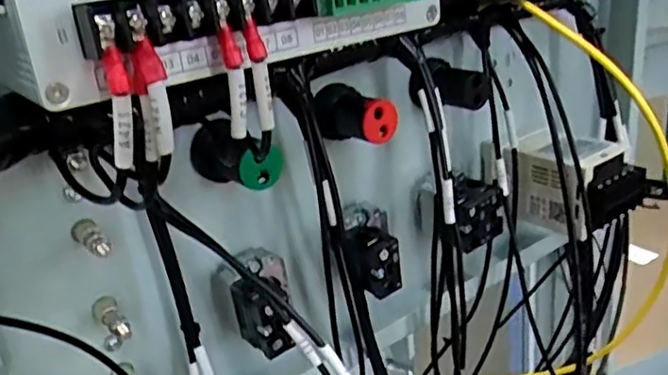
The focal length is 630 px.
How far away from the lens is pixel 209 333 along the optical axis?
0.309 m

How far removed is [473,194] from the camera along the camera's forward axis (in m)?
0.349

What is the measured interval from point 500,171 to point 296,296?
13.4cm

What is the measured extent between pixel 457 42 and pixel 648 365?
136.8 cm

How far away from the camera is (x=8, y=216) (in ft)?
0.780

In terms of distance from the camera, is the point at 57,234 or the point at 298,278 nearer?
the point at 57,234

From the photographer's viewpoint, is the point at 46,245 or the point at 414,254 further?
the point at 414,254

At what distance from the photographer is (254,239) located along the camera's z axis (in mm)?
308

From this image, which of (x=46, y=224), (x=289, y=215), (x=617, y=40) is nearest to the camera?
(x=46, y=224)

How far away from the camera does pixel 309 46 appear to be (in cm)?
21.1

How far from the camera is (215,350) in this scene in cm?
31.3

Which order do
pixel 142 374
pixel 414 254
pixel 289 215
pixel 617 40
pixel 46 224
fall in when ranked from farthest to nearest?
pixel 617 40
pixel 414 254
pixel 289 215
pixel 142 374
pixel 46 224

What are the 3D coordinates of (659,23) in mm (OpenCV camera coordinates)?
(550, -279, 1073)

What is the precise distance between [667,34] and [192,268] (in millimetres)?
1062

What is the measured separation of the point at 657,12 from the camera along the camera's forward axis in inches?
41.81

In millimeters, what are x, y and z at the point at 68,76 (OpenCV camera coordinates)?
(-70, -29, 168)

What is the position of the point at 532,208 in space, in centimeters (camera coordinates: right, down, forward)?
(12.0, 1.3, 38.2)

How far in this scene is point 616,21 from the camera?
43.5 centimetres

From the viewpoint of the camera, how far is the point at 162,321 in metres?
0.289

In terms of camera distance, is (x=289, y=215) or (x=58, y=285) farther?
(x=289, y=215)

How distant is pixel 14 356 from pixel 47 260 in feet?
0.136

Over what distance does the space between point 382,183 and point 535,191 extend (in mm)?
96
